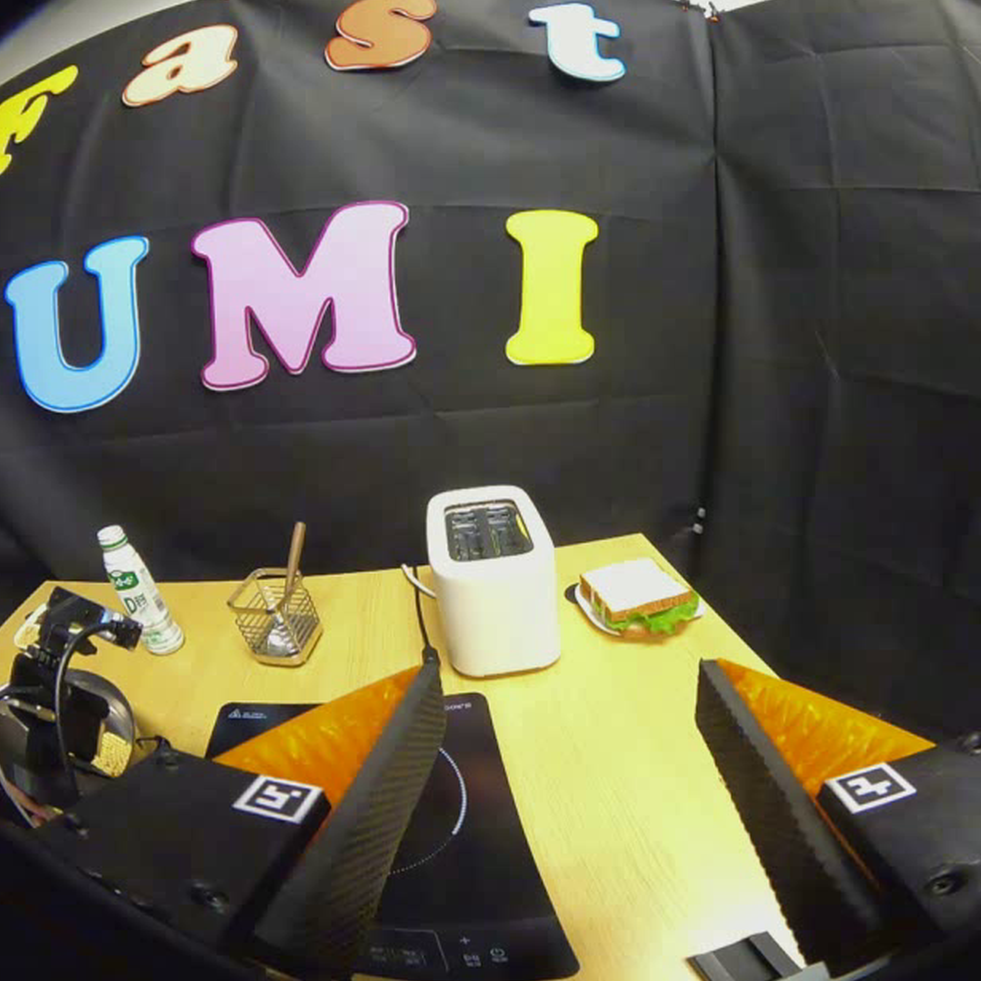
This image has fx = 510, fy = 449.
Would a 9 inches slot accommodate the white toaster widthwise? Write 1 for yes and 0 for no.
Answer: 1
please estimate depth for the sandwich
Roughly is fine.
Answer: 22 inches
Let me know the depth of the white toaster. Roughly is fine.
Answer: 22 inches
